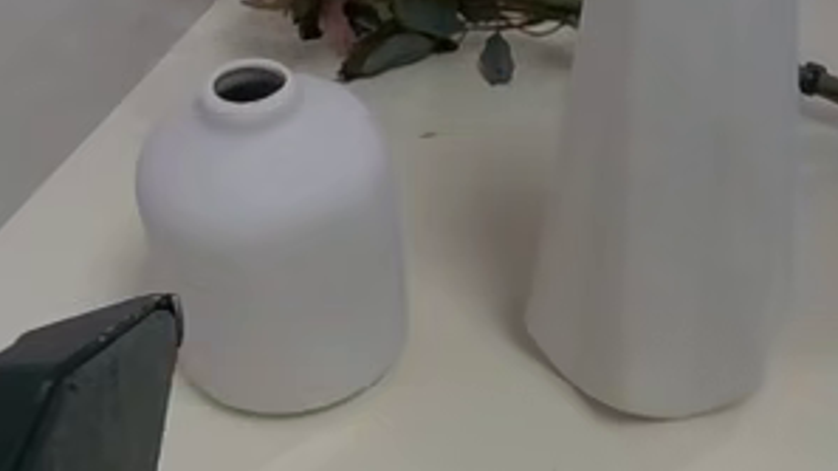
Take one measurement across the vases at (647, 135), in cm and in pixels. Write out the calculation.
Real span ~ 5.8 cm
Endpoints: (563, 120), (793, 162)
Span in pixels = sqrt((793 - 563)**2 + (162 - 120)**2) = 234 px
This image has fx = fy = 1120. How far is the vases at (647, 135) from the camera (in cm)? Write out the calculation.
Depth = focal length * real span / span in pixels = 1120 * 5.8 / 234 = 27.8 cm
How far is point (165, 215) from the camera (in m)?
0.277
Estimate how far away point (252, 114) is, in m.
0.277
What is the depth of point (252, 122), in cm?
27.7
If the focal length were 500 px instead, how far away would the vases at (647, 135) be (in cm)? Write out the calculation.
Depth = focal length * real span / span in pixels = 500 * 5.8 / 234 = 12.4 cm
